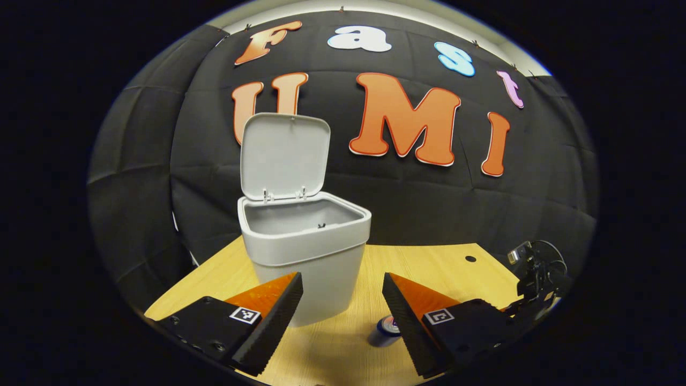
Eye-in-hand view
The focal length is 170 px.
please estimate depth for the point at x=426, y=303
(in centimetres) Approximately 8.0cm
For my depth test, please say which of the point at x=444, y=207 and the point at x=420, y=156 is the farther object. The point at x=444, y=207
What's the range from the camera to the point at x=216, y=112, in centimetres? Approximately 46.7cm
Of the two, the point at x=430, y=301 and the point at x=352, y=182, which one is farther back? The point at x=352, y=182
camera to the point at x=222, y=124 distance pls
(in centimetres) Approximately 48.9cm
